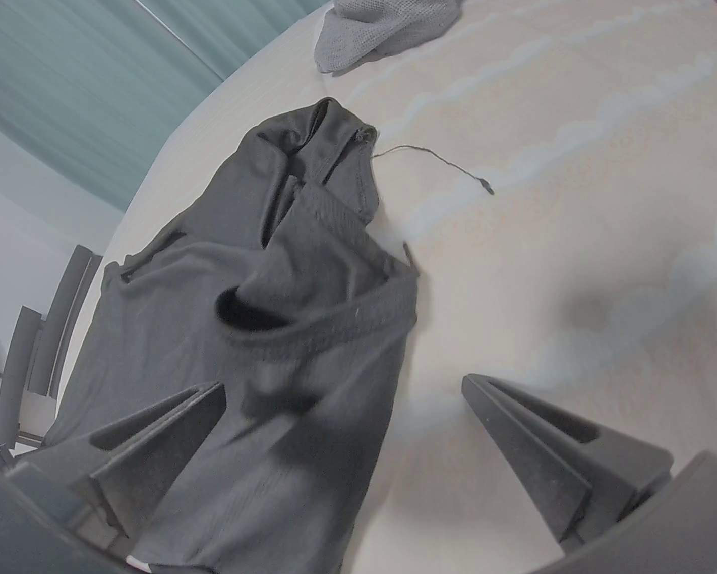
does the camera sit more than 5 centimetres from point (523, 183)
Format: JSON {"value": true}
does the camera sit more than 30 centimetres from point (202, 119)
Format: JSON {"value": true}
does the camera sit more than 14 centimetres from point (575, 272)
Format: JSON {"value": false}
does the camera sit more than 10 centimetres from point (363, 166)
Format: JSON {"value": true}
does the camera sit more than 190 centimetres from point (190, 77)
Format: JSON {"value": false}
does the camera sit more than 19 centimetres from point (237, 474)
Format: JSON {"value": false}
